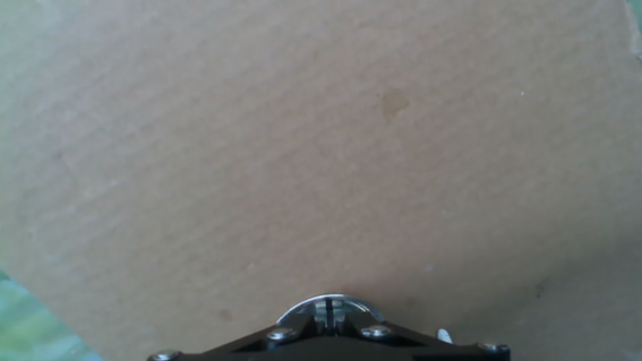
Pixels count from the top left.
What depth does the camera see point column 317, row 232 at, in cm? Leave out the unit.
23.8

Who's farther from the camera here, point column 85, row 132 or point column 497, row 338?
point column 497, row 338

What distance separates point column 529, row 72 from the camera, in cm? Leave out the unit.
21.4

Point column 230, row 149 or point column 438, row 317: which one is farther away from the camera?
point column 438, row 317

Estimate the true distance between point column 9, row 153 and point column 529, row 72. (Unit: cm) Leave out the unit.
21.4

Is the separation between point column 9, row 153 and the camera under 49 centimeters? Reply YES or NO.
YES

